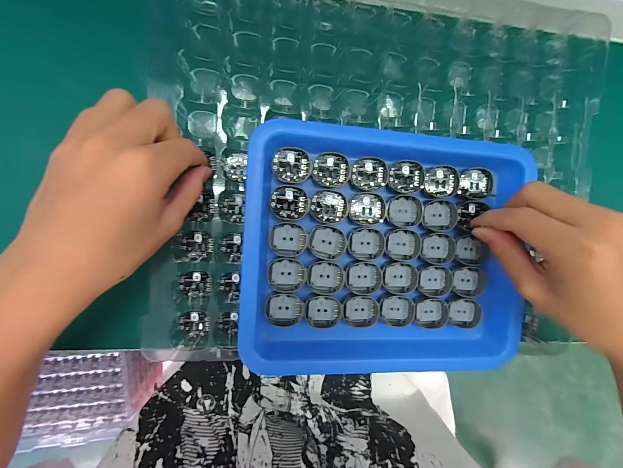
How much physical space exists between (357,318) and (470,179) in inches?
5.69

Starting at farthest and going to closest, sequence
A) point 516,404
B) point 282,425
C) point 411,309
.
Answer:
point 516,404 → point 282,425 → point 411,309

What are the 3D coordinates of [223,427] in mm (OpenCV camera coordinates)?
(-81, 177, 275)

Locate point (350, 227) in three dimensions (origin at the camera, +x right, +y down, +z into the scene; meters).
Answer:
(0.030, -0.005, 0.229)

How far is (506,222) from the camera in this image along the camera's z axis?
205 millimetres

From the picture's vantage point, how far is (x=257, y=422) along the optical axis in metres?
0.284

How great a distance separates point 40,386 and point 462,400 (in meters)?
1.491

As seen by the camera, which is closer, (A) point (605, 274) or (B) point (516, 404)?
(A) point (605, 274)

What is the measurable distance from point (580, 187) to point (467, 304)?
0.493 feet

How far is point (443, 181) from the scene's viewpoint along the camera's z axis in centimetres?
23.7

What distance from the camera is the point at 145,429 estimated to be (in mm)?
239

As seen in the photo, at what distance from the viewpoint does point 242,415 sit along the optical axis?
28.7cm

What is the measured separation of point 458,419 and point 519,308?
143.8cm

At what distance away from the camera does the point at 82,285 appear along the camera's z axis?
0.157 metres

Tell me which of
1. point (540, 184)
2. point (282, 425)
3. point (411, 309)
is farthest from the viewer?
point (282, 425)

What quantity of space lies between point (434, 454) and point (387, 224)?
219 mm

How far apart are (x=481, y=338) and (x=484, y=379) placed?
1331 mm

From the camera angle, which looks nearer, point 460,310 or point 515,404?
point 460,310

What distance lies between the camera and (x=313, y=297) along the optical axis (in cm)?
22.8

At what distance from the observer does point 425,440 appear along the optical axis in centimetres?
29.1

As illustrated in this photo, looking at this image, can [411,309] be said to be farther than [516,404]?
No

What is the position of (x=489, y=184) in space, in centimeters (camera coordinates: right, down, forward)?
(14.4, -4.0, 24.2)

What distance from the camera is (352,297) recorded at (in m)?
0.233
